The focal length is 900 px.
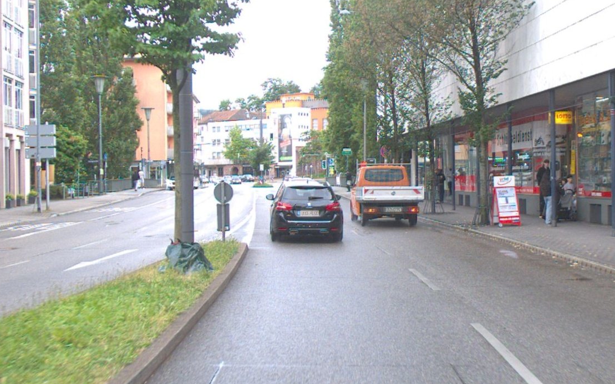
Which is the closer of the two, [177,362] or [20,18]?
[177,362]

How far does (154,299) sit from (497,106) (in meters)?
20.0

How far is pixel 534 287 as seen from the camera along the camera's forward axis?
42.3 ft

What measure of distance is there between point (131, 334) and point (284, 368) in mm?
1461

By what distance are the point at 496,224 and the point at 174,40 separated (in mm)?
16450

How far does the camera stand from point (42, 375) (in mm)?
6514

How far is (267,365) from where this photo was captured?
742cm

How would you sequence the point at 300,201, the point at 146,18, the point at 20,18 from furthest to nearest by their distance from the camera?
1. the point at 20,18
2. the point at 300,201
3. the point at 146,18

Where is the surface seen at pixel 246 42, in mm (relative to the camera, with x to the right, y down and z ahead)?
(-914, -2144, 13497)

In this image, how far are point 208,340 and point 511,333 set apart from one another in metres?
3.07

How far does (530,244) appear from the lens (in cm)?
1997

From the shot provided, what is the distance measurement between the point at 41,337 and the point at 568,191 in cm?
2198

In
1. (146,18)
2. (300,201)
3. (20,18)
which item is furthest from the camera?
(20,18)

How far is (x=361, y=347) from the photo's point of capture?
8.32m

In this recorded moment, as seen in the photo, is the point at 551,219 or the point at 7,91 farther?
the point at 7,91

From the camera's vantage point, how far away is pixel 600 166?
2596 cm

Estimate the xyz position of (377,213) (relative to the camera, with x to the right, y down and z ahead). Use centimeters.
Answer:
(225, 65, 2837)

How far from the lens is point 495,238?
22892 mm

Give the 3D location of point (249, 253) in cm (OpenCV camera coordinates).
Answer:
(-117, 120, 1859)

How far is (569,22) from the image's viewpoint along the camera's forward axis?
2332 cm

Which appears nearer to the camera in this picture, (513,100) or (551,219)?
(551,219)

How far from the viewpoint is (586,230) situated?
73.9 ft

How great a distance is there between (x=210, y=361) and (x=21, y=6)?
48.1m
